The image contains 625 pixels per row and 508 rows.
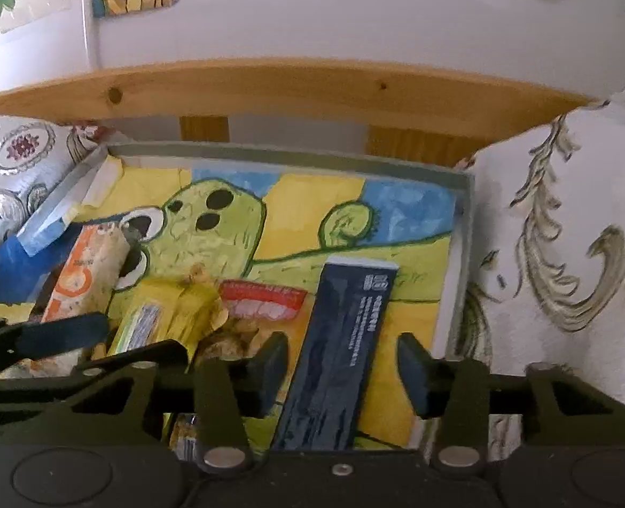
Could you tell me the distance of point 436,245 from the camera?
0.243 meters

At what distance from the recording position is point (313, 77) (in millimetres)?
320

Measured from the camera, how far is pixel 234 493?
0.049 m

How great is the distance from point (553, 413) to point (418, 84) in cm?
29.4

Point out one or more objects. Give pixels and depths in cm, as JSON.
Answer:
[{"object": "white wall", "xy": [284, 17], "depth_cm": 35.6}, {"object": "wooden rail", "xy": [284, 83], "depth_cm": 32.9}]

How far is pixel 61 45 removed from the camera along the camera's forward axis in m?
0.419

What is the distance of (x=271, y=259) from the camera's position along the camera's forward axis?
263 millimetres

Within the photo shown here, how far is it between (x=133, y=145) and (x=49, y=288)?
0.159 m

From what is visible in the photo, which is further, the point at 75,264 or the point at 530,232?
the point at 75,264

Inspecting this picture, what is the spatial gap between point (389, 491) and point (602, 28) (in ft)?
1.420

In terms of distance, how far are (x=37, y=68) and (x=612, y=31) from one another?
29.06 inches

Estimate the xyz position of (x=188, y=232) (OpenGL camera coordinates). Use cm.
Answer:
(-9.4, 1.6, -29.4)

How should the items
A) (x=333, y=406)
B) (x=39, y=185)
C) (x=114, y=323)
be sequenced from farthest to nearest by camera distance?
(x=39, y=185) → (x=114, y=323) → (x=333, y=406)

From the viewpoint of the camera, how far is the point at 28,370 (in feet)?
0.651

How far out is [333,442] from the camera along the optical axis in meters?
0.170

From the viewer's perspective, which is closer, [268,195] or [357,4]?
[268,195]

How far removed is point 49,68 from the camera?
44.2cm

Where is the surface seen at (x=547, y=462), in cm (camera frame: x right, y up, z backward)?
(3.6, -3.3, -4.8)
